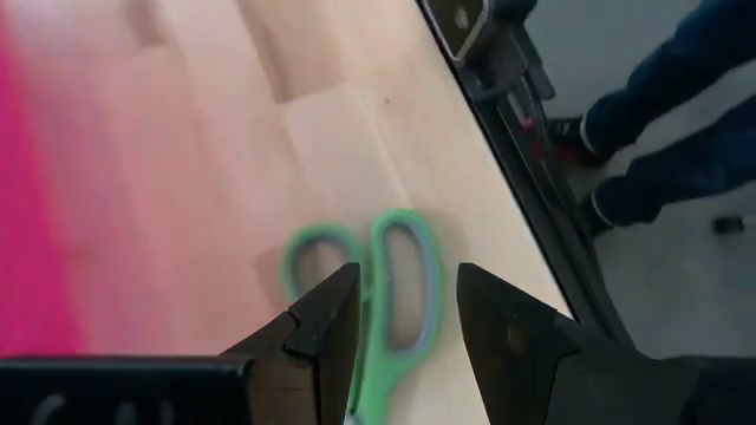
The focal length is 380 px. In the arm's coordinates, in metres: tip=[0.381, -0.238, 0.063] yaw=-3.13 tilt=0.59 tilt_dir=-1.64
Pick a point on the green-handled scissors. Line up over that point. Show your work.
Green-handled scissors: at (396, 278)
Spot straight below the gripper: (393, 293)
Offset right in the picture ~ 0.002 m
Offset up in the picture ~ 0.007 m
Picture right, in the arm's axes = (cos(yaw), sin(yaw)) = (cos(-3.13), sin(-3.13)) = (-1.000, -0.012)
Picture up, in the arm's axes = (-sin(yaw), cos(yaw)) = (0.012, -1.000)
Move = offset right * picture right + offset up * picture up = 0.002 * (-1.000, -0.012) + 0.007 * (0.012, -1.000) = (-0.002, -0.007) m
New position = tip + move = (0.381, -0.238) + (-0.002, -0.007) = (0.379, -0.245) m
Length of the move = sqrt((-0.002)**2 + (-0.007)**2) = 0.007 m
Lined up already (within 0.02 m)? 0.007 < 0.02, so yes
